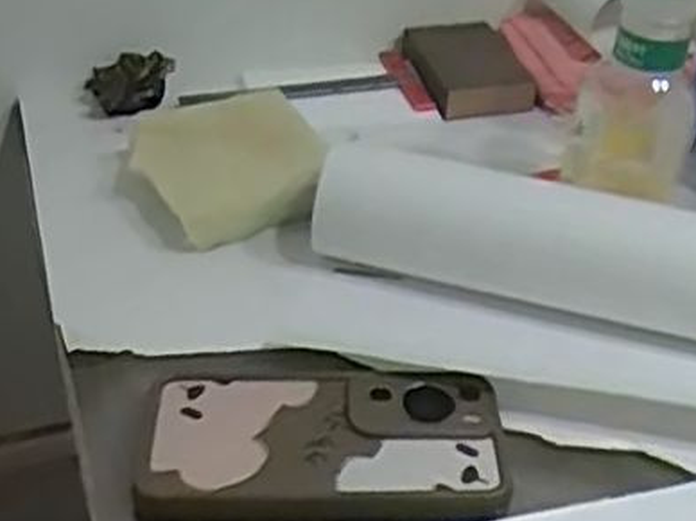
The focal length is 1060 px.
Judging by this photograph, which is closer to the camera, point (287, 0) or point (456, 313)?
point (456, 313)

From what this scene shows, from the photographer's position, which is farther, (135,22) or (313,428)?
(135,22)

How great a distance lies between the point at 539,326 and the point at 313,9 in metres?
0.353

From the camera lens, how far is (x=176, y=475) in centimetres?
47.1

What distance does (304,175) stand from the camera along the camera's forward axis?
0.610 metres

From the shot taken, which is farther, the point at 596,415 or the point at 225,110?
the point at 225,110

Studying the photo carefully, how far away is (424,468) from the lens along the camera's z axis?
1.558 ft

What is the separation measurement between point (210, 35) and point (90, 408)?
34.5cm

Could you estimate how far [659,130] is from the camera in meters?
0.620

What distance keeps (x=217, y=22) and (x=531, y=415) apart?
1.275 feet

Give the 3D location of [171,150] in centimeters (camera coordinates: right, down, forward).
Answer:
(-10.5, -6.6, 63.7)

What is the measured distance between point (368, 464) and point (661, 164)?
0.282 meters

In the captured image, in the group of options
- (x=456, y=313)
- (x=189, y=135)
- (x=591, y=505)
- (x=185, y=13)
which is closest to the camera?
(x=591, y=505)

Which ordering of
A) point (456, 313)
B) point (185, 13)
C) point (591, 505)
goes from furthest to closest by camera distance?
1. point (185, 13)
2. point (456, 313)
3. point (591, 505)

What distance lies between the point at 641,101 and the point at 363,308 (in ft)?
0.654

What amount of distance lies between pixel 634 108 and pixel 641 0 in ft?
0.239

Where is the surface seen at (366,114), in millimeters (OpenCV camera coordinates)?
(13, -99, 714)

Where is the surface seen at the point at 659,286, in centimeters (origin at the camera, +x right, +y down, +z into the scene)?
(16.8, 1.4, 56.8)

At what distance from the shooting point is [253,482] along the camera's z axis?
46.9 cm

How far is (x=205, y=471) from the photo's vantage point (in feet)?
1.543

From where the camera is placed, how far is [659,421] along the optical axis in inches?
20.02

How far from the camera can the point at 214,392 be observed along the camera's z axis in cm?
50.8

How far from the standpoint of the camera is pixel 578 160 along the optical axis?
628 millimetres
